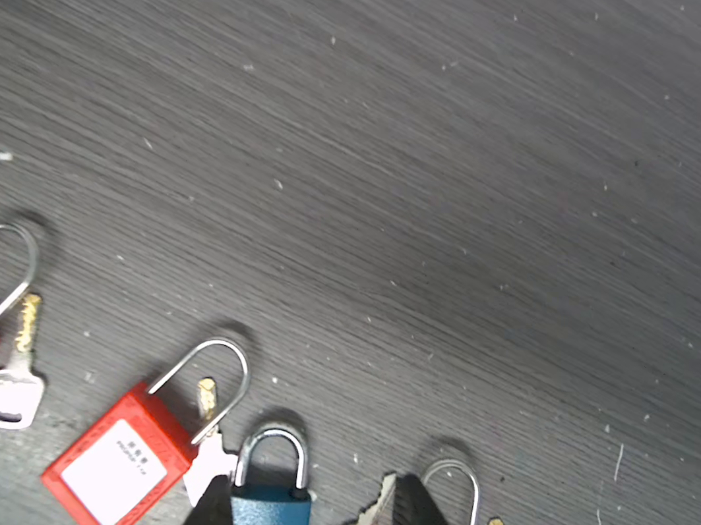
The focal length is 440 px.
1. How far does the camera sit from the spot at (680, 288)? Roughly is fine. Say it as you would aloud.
two hundred forty millimetres
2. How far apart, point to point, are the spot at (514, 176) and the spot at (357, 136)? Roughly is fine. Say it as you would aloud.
eighty-one millimetres
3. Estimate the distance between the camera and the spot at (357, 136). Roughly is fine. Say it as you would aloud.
two hundred eleven millimetres
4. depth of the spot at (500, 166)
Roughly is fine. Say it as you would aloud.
two hundred twenty-four millimetres
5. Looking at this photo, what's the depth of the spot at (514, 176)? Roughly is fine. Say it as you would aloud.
two hundred twenty-five millimetres
